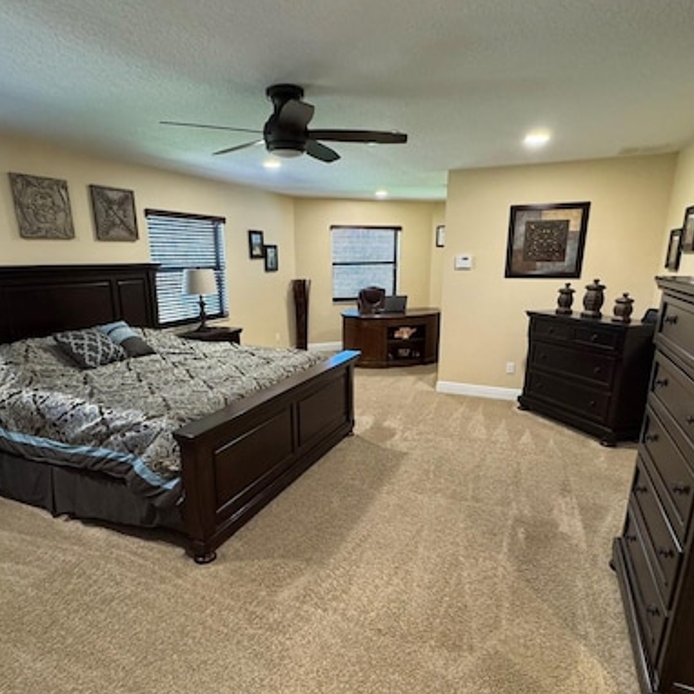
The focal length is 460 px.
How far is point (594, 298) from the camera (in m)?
4.031
